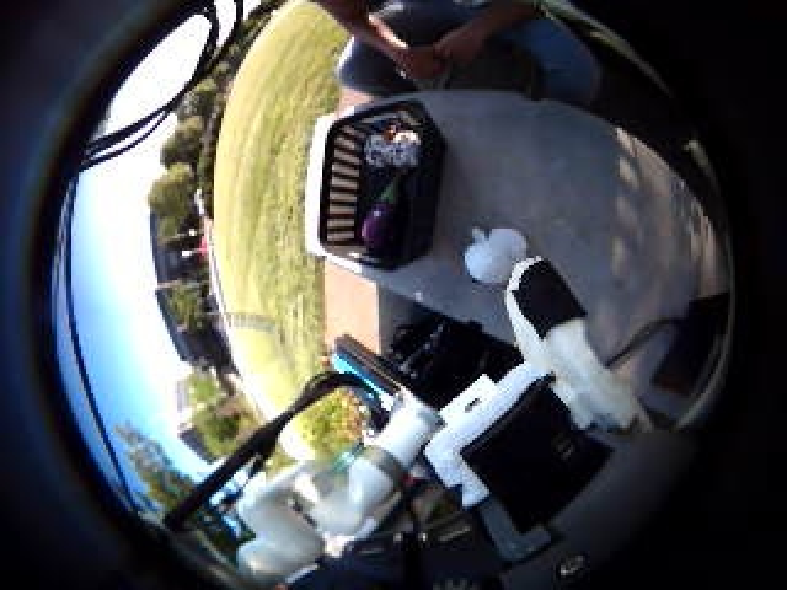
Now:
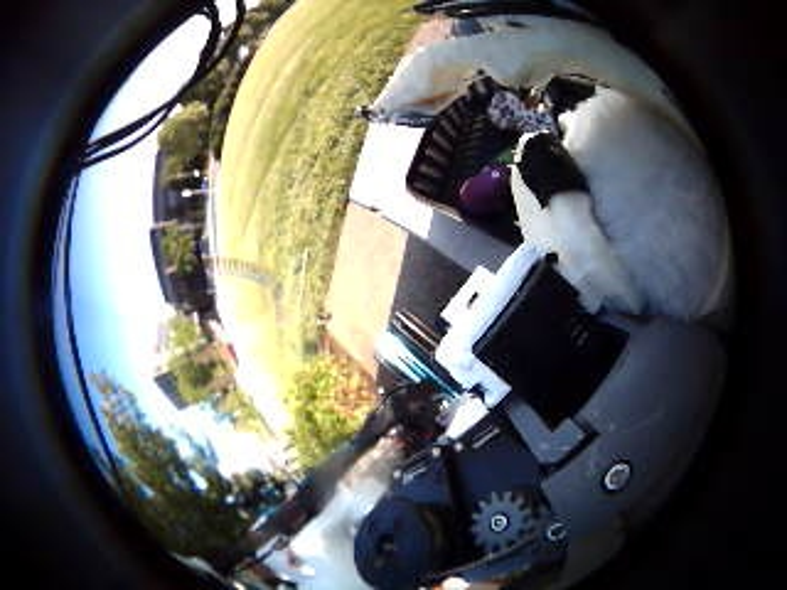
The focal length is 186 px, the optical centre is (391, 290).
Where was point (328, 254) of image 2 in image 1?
[318, 296]
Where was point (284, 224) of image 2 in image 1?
[278, 274]
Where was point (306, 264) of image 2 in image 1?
[302, 307]
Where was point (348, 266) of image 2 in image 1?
[336, 303]
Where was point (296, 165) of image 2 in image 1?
[277, 219]
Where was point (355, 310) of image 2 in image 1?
hidden
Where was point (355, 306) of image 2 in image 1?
hidden
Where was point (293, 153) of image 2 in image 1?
[274, 208]
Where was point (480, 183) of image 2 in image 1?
[369, 225]
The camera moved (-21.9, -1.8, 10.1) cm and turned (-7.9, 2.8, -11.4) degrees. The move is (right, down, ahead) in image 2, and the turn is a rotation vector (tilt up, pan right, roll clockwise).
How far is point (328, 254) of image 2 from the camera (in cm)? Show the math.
Match in image 1: (318, 296)
Lens distortion: small
Without the rotation = (318, 296) rotated by (7.9, -2.8, 11.4) degrees = (309, 254)
Shift in x = 309 − 328 = -19 px
Pixels from centre = 309 − 391 = -82 px
Depth = (focal length × move right − pixels from centre × move ahead) ÷ shift = (186 × (-21.9) − (-82) × 10.1) ÷ (-19) = (-4073.4 − (-828.2)) ÷ (-19) = -3245.2 ÷ (-19) = 170.8 cm
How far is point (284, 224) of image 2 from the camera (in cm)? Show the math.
Match in image 1: (278, 274)
Lens distortion: too large to triangulate
Depth by eye ≈ 213.0 cm
